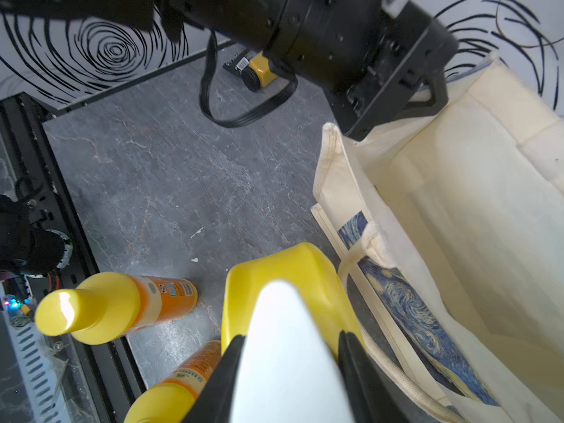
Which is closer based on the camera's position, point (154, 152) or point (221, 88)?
point (154, 152)

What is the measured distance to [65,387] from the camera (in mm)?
353

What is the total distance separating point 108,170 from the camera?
449 mm

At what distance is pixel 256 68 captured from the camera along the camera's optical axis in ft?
1.570

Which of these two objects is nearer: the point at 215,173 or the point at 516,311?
the point at 516,311

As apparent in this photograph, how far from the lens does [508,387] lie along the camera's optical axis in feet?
0.516

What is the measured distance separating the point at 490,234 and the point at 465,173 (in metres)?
0.069

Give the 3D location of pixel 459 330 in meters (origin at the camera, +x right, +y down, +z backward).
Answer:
(0.132, 0.082, -0.169)

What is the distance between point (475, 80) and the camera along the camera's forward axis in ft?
0.647

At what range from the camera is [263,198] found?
0.447m

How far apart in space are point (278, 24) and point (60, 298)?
0.212 meters

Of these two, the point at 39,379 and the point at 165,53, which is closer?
the point at 39,379

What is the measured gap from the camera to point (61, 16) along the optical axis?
0.309 feet

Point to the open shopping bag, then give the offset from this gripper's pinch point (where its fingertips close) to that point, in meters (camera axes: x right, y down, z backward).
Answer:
[510,219], offset (0.218, -0.043, -0.125)

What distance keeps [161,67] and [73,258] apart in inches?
16.98

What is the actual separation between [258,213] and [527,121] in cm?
36.1

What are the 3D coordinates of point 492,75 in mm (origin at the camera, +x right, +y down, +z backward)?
(177, -106, -189)

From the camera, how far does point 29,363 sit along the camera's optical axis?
0.360 m

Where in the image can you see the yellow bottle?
(291, 270)
